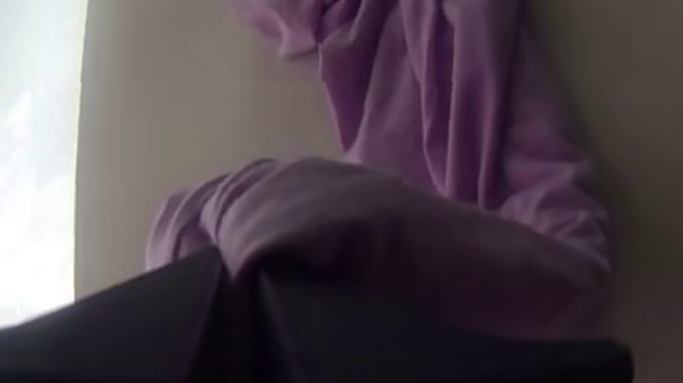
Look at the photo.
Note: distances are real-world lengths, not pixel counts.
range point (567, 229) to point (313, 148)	0.169 m
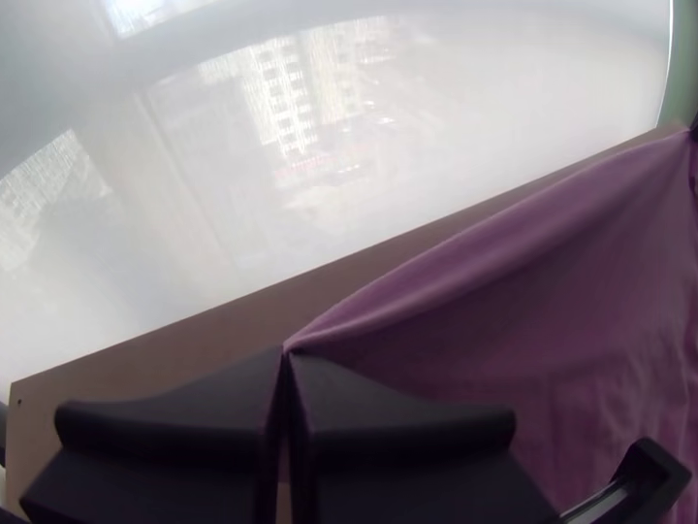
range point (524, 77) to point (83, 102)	0.512 m
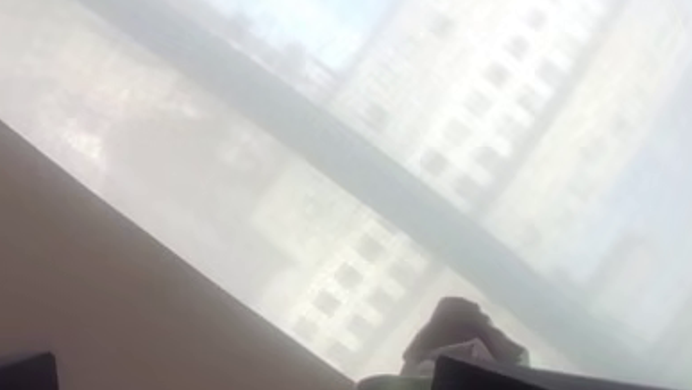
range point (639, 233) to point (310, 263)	0.405 m
